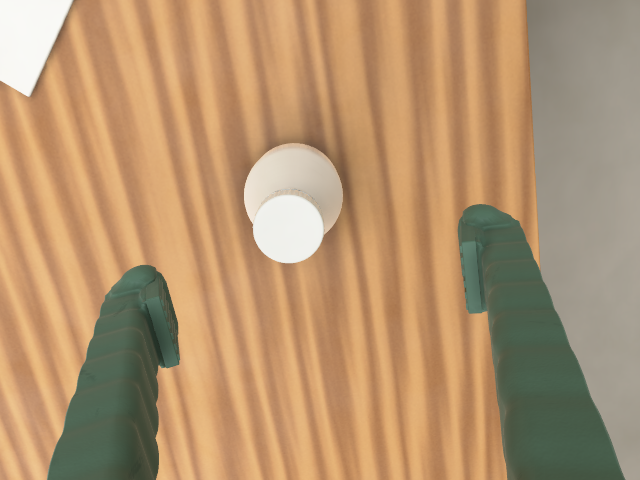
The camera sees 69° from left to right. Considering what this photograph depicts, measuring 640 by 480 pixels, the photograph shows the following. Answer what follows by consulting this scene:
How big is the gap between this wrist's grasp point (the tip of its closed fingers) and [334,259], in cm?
11.9

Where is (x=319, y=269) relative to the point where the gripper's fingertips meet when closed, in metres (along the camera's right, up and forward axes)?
(0.002, -0.006, 0.120)

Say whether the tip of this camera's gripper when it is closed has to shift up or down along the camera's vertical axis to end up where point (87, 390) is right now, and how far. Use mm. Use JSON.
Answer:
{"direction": "down", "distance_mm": 26}

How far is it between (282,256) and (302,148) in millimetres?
94

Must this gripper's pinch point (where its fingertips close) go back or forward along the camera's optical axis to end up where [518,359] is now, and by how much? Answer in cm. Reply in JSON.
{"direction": "back", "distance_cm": 12.4}

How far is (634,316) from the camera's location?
1204 millimetres

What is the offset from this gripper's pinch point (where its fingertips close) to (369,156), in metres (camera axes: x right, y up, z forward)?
(0.038, 0.075, 0.098)

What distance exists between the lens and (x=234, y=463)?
399 mm

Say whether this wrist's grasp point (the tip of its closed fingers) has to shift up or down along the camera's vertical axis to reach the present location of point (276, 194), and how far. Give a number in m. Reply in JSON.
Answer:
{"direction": "up", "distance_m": 0.038}

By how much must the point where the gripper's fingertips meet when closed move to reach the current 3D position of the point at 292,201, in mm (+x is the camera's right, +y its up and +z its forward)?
(-10, 34, -16)

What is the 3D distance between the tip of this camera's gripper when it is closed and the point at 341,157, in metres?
0.124

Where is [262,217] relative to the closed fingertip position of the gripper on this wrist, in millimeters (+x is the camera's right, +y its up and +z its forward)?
(-24, 27, -14)

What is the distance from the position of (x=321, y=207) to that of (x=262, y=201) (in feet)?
0.127

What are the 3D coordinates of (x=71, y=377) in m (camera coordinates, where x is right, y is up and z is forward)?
(-0.198, -0.109, 0.373)

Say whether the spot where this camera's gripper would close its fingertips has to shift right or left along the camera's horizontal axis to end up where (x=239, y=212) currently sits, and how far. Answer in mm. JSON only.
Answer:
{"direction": "left", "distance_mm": 56}

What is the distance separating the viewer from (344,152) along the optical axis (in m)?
0.330

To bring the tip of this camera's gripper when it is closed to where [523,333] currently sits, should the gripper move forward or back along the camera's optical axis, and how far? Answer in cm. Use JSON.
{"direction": "back", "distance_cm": 11.4}

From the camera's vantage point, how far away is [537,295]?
0.137m

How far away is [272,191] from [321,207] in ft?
0.093

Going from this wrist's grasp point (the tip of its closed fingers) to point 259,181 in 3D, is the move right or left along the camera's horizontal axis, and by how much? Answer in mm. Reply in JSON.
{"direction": "left", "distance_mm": 33}
